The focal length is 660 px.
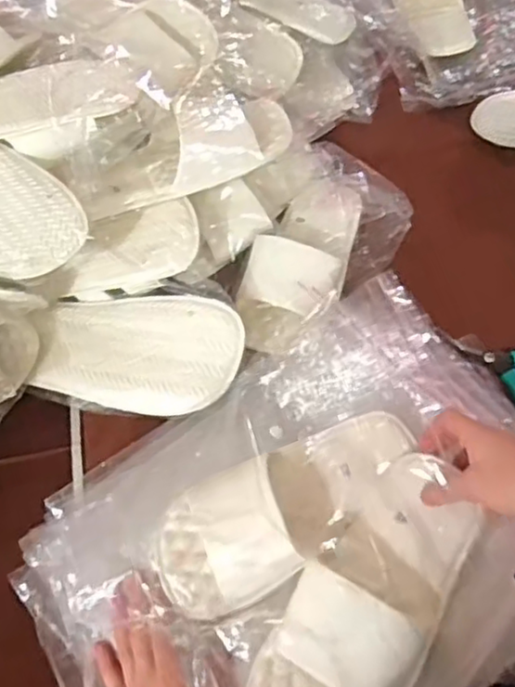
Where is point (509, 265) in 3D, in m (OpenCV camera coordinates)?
(0.264, -0.083, 0.697)

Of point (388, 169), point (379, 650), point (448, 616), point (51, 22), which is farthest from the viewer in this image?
point (388, 169)

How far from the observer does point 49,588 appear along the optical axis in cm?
55.9

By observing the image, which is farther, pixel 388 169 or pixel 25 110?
pixel 388 169

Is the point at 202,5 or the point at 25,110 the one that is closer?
the point at 25,110

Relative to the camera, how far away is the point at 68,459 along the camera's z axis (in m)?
0.646

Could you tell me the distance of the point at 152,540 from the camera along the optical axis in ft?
1.868

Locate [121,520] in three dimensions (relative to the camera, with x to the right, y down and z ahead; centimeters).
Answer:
(-11.5, 14.7, 56.5)

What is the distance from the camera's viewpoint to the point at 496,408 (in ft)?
2.077

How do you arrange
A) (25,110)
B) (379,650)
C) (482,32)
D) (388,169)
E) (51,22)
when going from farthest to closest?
(482,32)
(388,169)
(51,22)
(25,110)
(379,650)

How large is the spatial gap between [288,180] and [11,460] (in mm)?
419

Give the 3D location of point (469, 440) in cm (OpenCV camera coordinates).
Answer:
(16.6, 7.5, 53.3)

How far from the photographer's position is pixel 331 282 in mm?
670

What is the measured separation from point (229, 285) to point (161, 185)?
0.126 meters

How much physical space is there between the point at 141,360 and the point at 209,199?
0.610ft

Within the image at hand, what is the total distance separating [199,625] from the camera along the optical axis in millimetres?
507

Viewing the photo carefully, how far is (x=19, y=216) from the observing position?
1.865ft

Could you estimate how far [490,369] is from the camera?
65.4 centimetres

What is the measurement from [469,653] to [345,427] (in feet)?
0.648

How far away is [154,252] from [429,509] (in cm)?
33.8

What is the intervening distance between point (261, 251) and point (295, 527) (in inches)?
10.62

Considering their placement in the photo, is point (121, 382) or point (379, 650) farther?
point (121, 382)

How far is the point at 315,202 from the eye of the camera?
2.397 ft
